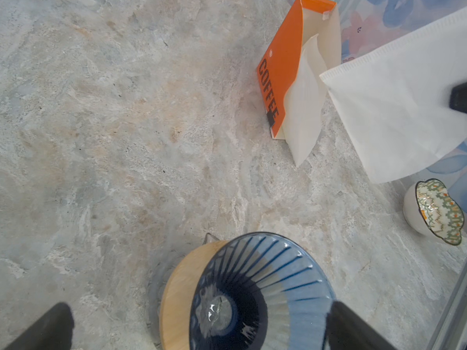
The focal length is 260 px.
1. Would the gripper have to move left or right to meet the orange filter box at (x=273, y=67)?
Right.
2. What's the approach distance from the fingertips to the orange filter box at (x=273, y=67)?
35 cm.
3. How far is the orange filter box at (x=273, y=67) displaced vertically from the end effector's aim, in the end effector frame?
3 cm up.
